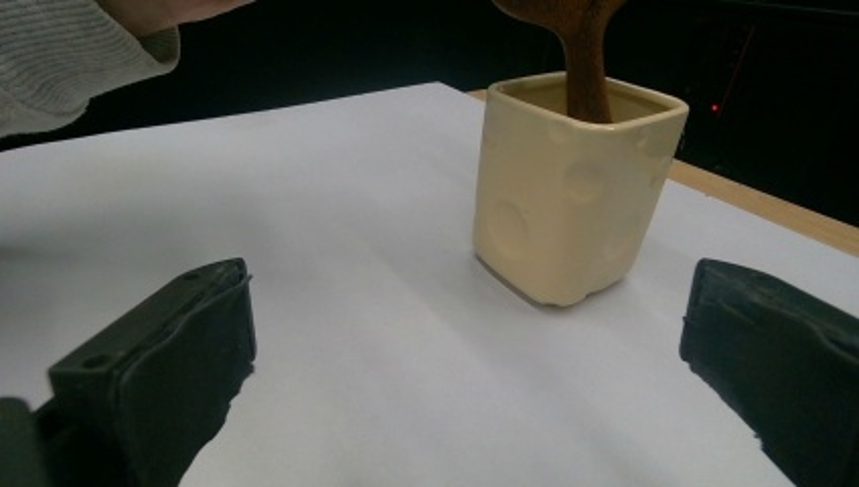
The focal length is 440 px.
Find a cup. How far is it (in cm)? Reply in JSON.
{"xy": [562, 191], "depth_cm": 20.7}
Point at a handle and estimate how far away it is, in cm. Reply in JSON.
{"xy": [588, 61], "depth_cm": 22.1}
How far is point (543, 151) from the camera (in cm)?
20.7
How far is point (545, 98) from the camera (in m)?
0.26
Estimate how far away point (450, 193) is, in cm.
36.6
